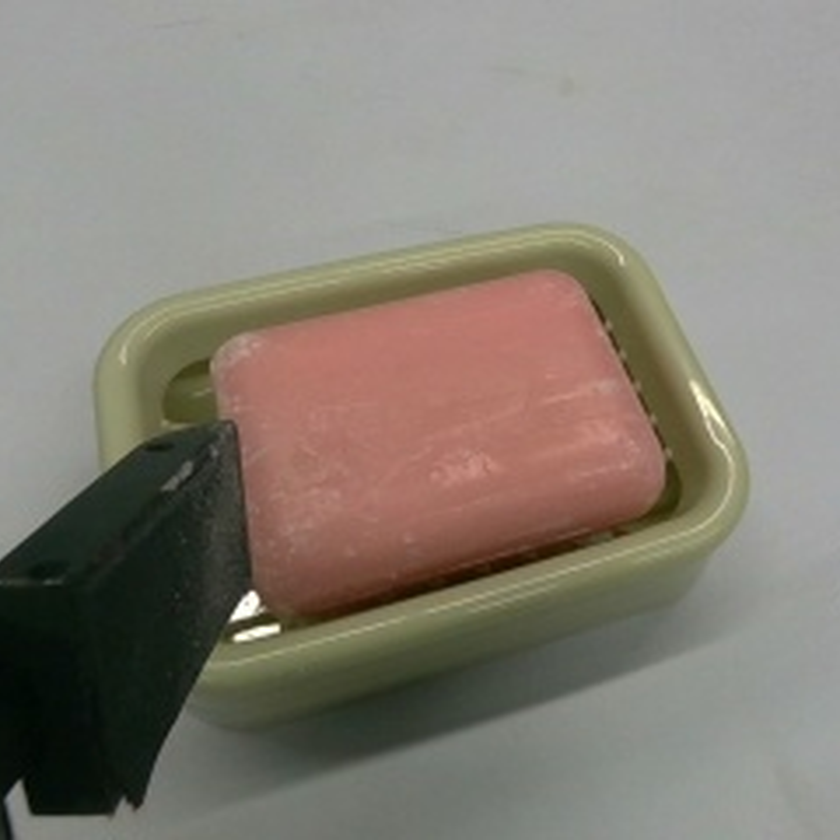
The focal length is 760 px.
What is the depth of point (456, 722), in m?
0.155
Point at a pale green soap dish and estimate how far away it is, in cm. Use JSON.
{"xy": [278, 673], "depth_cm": 12.9}
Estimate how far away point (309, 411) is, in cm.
13.5
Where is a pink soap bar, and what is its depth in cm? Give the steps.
Pixel: (446, 439)
Endpoints: (412, 297), (470, 571)
Apparent size = √((470 − 412)² + (571 − 297)²) = 280 px
Real size ≈ 5.3 cm
Depth = focal length × real size / apparent size = 760 × 5.3 / 280 = 14.4 cm
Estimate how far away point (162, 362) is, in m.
0.160
